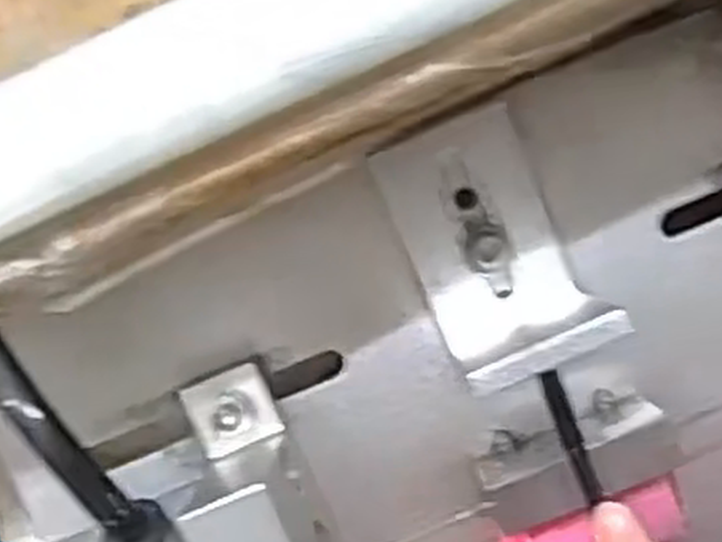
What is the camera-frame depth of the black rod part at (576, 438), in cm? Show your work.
Edges: (545, 370), (597, 506)
Physical span across the view ~ 3.6 cm
Span in the image = sqrt((597 - 545)**2 + (506 - 370)**2) = 146 px
Focal length ~ 1100 px
Distance from the camera = focal length * physical span / span in the image = 1100 * 3.6 / 146 = 27.1 cm
